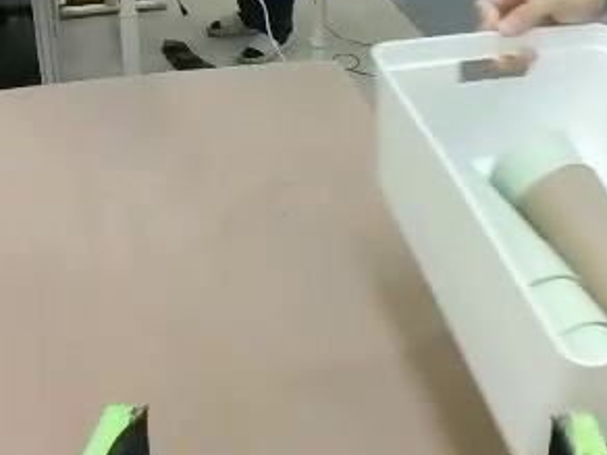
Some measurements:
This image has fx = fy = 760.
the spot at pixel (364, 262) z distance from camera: 793 mm
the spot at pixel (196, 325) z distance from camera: 746 mm
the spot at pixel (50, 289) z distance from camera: 803 mm
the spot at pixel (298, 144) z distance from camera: 969 mm
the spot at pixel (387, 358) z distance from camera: 693 mm
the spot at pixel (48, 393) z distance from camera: 692 mm
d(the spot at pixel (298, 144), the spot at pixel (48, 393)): 453 mm
